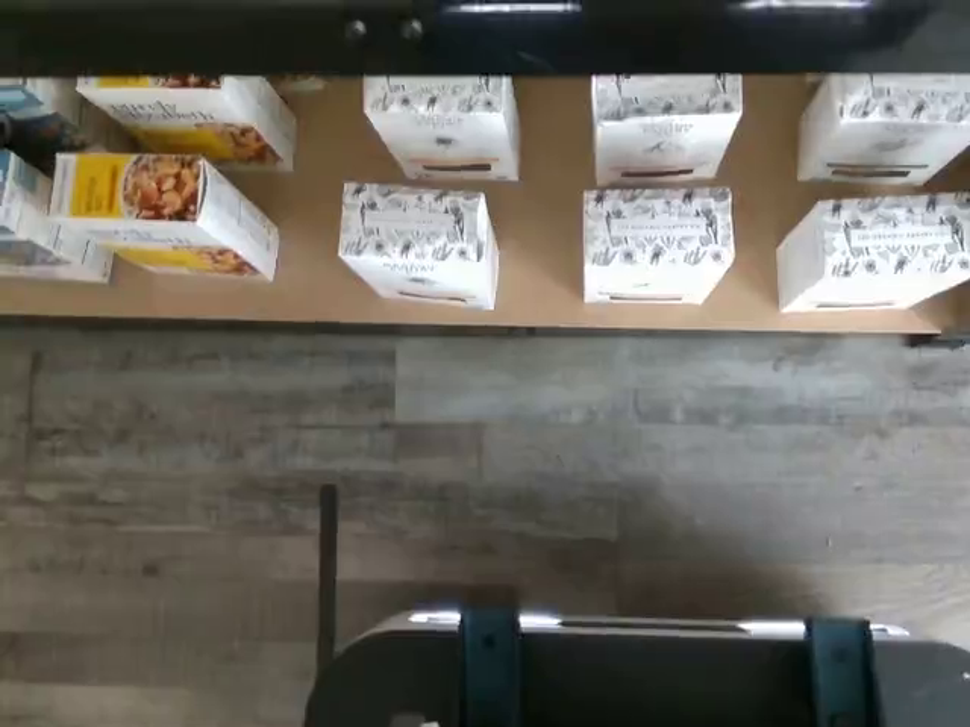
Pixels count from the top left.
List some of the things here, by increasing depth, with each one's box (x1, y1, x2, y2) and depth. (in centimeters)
white patterned box: [778, 192, 970, 312], 74.3 cm
white patterned box: [584, 188, 735, 304], 76.5 cm
white patterned box: [340, 183, 499, 309], 77.9 cm
white and yellow food box: [52, 153, 279, 280], 78.3 cm
white patterned box: [797, 74, 970, 185], 79.4 cm
white patterned box: [593, 74, 743, 186], 81.3 cm
white and yellow food box: [0, 77, 135, 174], 85.4 cm
white patterned box: [364, 76, 518, 180], 85.6 cm
white and yellow food box: [0, 150, 114, 283], 86.2 cm
white and yellow food box: [77, 76, 296, 170], 86.8 cm

